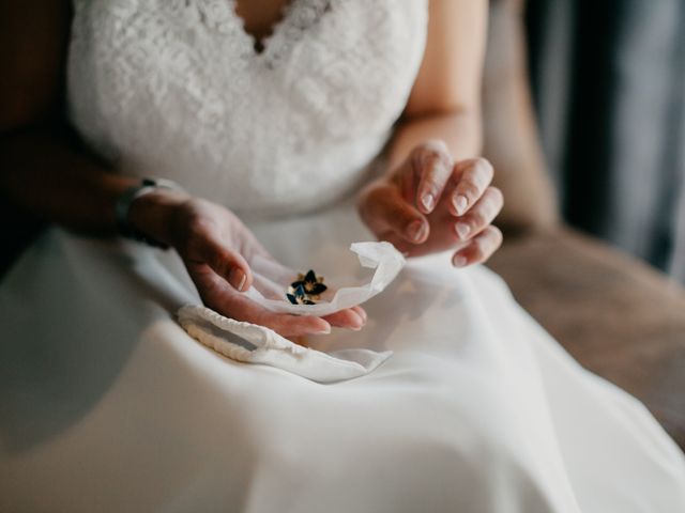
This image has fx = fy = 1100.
**Estimate the distance between the camera and the silver watch @ <128, 201>.
a) 32.2 inches
b) 7.8 inches
c) 65.3 inches
d) 15.9 inches**
a) 32.2 inches

